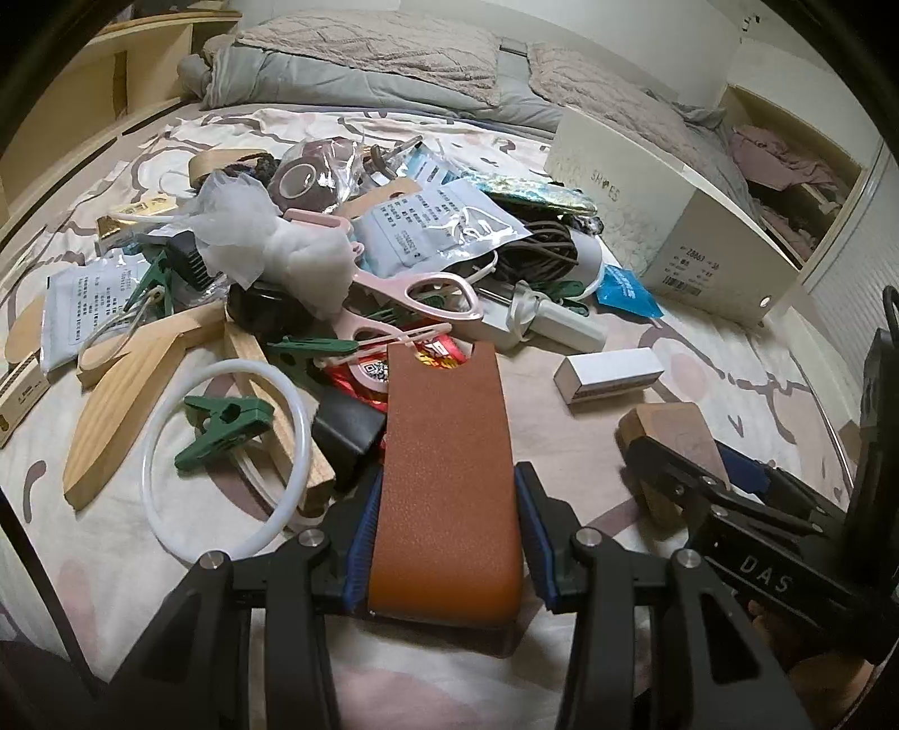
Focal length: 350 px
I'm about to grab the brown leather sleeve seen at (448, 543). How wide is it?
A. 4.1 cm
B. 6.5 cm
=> A
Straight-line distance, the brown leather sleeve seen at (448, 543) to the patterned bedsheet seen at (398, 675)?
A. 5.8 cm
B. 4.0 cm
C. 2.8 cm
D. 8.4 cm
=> A
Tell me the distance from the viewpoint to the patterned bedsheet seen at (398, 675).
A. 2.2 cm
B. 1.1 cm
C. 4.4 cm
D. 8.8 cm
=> D
